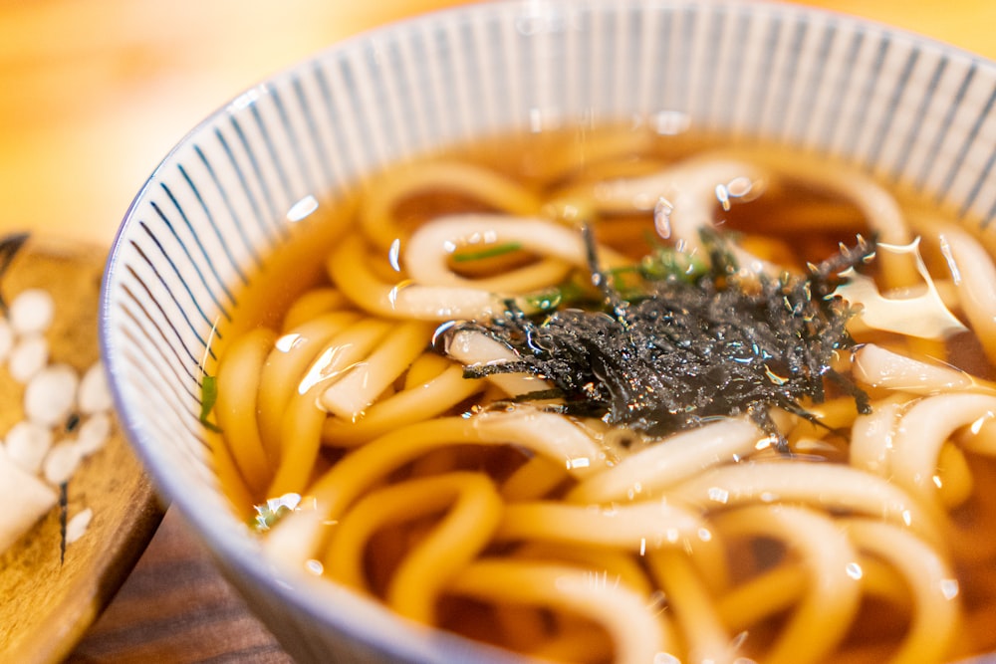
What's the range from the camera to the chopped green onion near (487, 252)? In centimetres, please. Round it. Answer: Around 19 centimetres
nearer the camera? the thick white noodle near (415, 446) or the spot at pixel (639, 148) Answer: The thick white noodle near (415, 446)
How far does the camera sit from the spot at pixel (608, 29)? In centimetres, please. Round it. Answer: Around 21 centimetres
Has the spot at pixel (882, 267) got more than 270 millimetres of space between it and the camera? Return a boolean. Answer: False
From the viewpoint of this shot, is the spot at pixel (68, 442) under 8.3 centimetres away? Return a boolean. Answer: False
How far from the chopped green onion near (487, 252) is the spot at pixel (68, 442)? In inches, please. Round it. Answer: Around 3 inches
